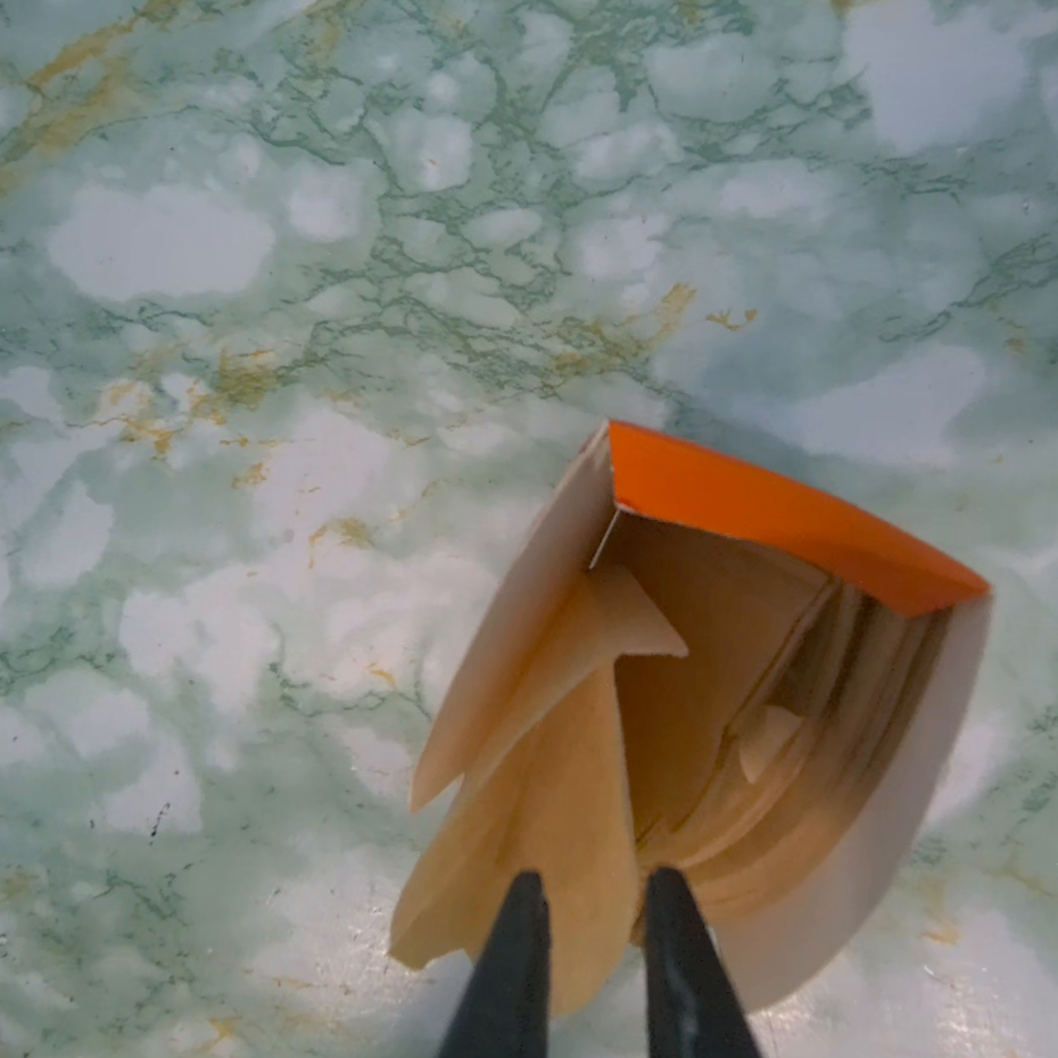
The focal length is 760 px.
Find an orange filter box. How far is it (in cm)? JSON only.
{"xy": [762, 710], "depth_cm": 12.4}
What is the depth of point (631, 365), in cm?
21.8
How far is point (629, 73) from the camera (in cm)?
22.1
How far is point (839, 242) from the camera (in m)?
0.208
